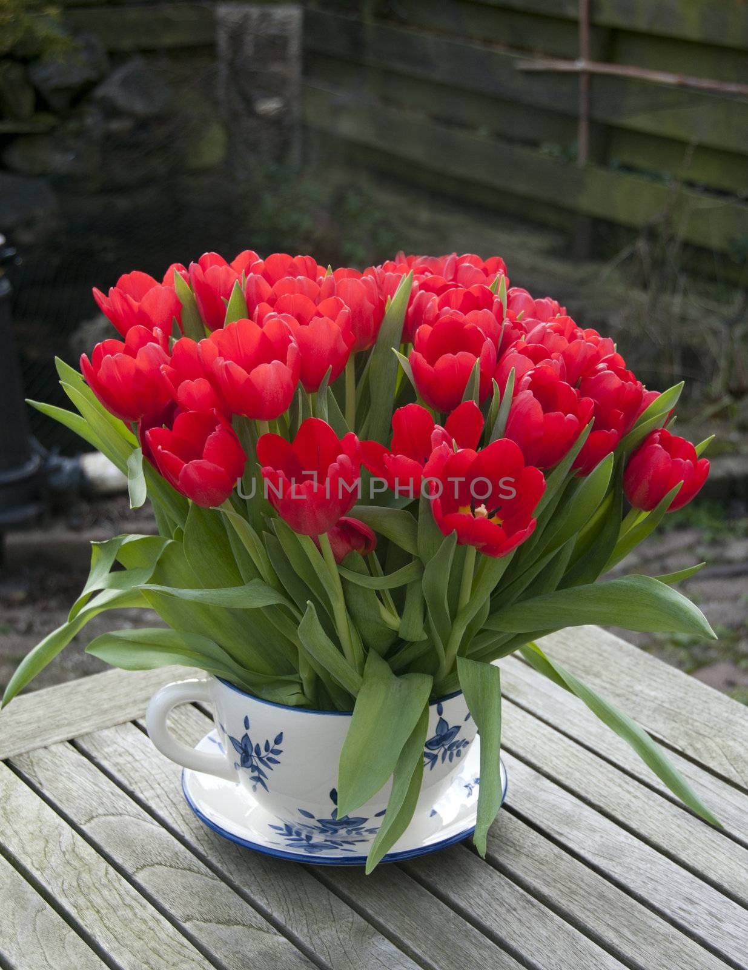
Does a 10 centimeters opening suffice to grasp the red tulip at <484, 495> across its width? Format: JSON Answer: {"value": true}
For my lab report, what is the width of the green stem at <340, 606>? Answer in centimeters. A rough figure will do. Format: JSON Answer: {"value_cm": 1}
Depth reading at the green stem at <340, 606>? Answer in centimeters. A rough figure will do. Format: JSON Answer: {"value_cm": 120}
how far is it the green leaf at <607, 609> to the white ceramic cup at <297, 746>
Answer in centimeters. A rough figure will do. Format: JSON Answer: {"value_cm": 25}
